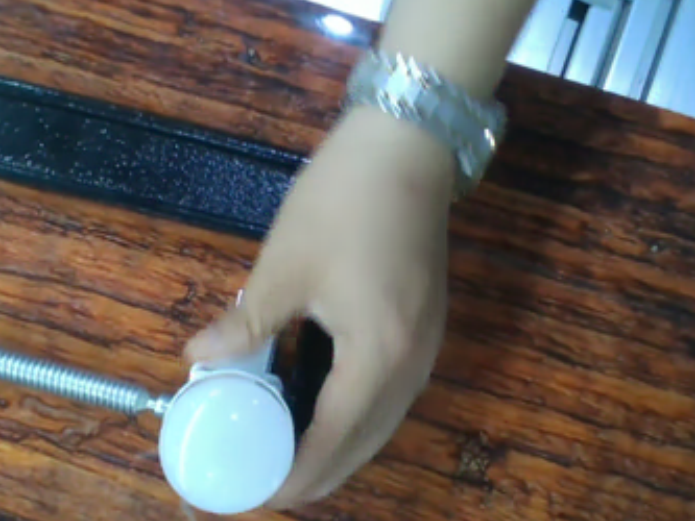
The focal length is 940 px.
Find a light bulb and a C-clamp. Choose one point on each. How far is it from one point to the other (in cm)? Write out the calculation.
Light bulb: at (228, 440), depth ≈ 33.2 cm
C-clamp: at (13, 128), depth ≈ 42.6 cm
Offset in the image plane ≈ 16.2 cm
Depth offset = 42.6 - 33.2 = 9.4 cm
Total distance = √(offset in the image plane² + depth offset²) = √(16.2² + 9.4²) = 18.7 cm
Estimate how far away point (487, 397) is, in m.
0.444
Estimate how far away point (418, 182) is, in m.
0.329
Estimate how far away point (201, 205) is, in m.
0.430
